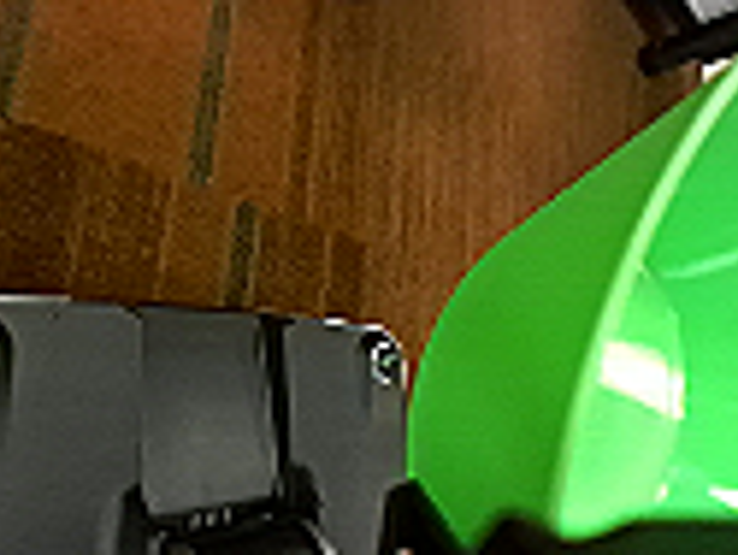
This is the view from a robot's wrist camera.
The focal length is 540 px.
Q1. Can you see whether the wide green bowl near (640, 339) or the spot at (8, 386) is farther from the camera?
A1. It's the spot at (8, 386).

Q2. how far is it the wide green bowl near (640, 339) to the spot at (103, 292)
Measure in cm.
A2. Approximately 79.6 cm.

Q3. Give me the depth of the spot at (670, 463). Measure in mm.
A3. About 187 mm.

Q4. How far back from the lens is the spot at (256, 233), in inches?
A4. 40.1 in or so.

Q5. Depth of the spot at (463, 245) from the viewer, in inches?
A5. 58.3 in or so.

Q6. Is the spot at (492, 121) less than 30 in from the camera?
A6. no

